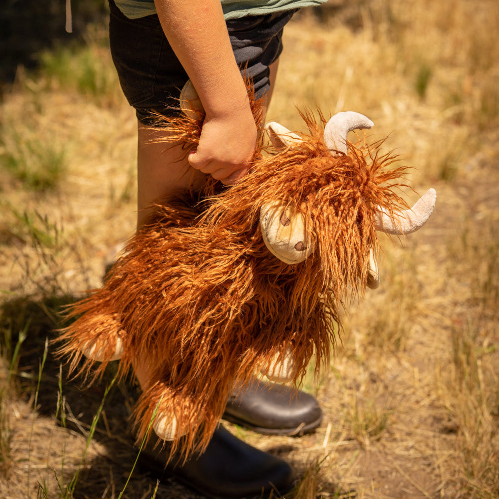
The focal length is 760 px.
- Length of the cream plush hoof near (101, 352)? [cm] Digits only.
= 4.3
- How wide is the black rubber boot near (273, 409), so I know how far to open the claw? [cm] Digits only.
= 7.0
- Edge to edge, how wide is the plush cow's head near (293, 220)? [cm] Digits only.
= 16.3
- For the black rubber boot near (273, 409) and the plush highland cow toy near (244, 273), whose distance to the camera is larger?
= black rubber boot
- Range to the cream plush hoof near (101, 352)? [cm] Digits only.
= 81.3
